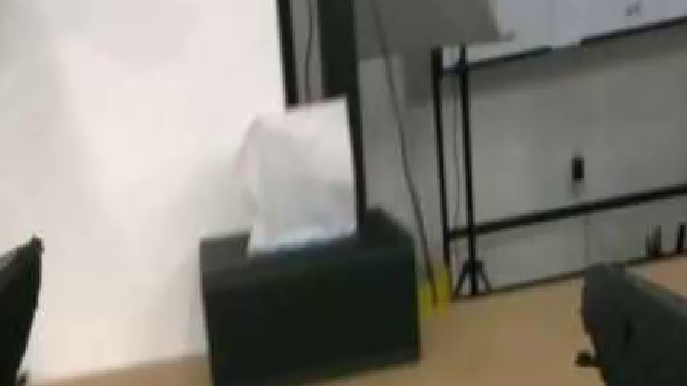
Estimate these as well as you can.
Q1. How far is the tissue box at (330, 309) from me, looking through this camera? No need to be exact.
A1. 66 cm

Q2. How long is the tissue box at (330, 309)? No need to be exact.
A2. 20 cm

